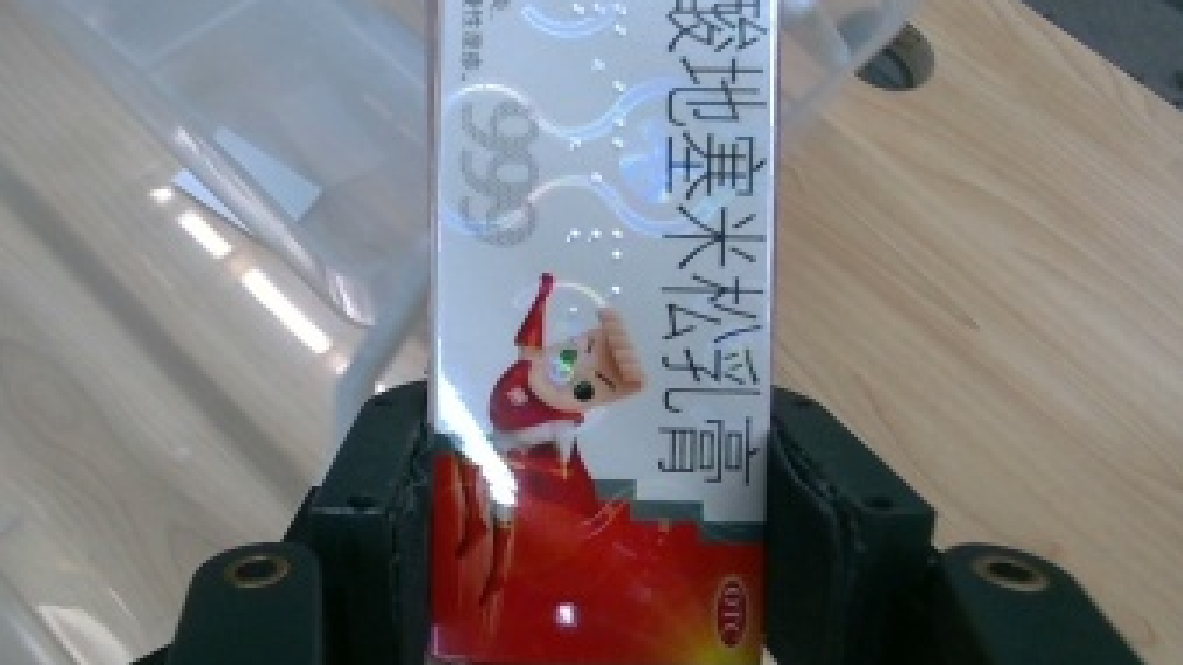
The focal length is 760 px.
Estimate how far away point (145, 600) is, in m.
0.25
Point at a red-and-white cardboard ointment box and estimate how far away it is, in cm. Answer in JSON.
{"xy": [603, 68], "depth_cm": 8.9}
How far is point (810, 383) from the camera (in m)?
0.30
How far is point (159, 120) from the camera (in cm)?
31.6
